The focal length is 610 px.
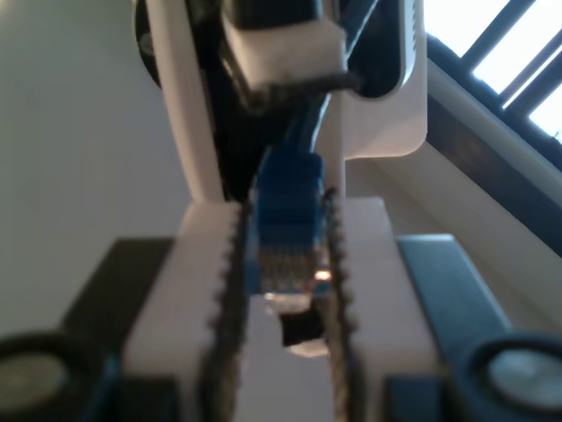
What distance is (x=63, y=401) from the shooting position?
65 millimetres

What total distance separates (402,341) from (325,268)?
0.032 m

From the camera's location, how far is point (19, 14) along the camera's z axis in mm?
1746

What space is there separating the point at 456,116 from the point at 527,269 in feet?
2.081

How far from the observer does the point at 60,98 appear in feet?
5.425

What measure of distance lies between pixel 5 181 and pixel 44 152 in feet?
0.388

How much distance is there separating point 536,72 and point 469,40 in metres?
0.273

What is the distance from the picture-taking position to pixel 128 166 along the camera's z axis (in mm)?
1634

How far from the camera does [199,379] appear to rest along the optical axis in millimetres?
75

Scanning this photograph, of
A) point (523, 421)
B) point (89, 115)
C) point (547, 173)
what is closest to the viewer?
point (523, 421)

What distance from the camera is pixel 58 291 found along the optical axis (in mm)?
1485

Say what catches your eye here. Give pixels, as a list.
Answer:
- cable [288,198]

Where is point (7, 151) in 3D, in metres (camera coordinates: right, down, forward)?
(-0.682, -0.147, 1.553)

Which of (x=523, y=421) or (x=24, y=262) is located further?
(x=24, y=262)

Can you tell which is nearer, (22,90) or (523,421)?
(523,421)

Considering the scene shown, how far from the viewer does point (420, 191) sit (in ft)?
7.853

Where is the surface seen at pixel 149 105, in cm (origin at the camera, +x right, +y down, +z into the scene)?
(-37.0, -29.7, 174.0)

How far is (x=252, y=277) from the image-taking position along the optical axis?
10.4 cm
